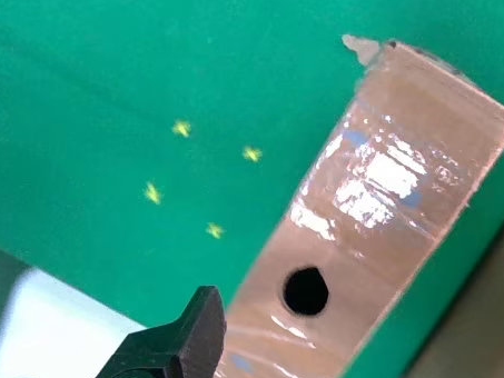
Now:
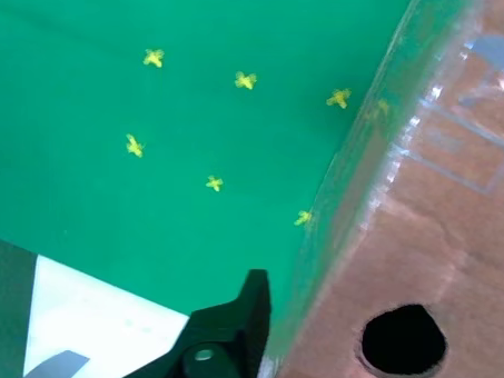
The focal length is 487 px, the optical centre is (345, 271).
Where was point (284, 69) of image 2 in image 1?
[283, 150]
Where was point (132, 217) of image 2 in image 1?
[138, 250]
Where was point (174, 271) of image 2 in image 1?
[165, 300]
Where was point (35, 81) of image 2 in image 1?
[79, 132]
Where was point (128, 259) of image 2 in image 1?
[126, 286]
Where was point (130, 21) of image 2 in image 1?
[168, 99]
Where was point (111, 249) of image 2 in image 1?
[113, 275]
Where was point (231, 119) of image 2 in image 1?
[236, 182]
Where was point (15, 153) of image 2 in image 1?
[47, 186]
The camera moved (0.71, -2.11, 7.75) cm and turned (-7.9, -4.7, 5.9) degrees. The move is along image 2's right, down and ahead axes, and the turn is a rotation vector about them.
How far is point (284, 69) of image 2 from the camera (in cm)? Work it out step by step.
In image 1: (283, 150)
Lens distortion: small
Corrected for the turn = (283, 150) rotated by (7.9, 4.7, -5.9) degrees = (305, 82)
Disparity in x = 305 - 284 = 21 px
Pixels from centre = 305 - 345 = -40 px
Depth = (focal length * move right - pixels from centre * move ahead) / disparity = (487 * 0.71 - (-40) * 7.75) / 21 = (345.77 - (-310)) / 21 = 655.77 / 21 = 31.2 cm
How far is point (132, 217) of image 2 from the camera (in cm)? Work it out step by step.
In image 1: (138, 250)
Lens distortion: small
Corrected for the turn = (138, 250) rotated by (7.9, 4.7, -5.9) degrees = (177, 203)
Disparity in x = 177 - 132 = 45 px
Pixels from centre = 177 - 345 = -168 px
Depth = (focal length * move right - pixels from centre * move ahead) / disparity = (487 * 0.71 - (-168) * 7.75) / 45 = (345.77 - (-1302)) / 45 = 1647.77 / 45 = 36.6 cm
